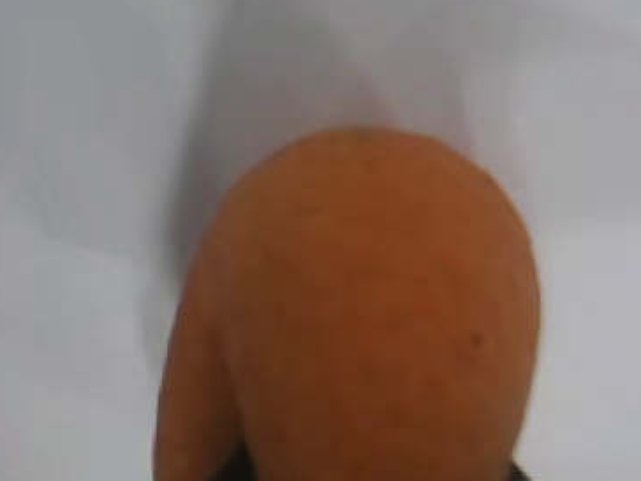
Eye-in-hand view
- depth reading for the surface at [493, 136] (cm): 13.2
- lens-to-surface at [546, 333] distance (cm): 14.7
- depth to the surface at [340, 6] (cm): 12.8
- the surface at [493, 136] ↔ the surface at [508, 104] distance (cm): 0.5
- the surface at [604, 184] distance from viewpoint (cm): 13.3
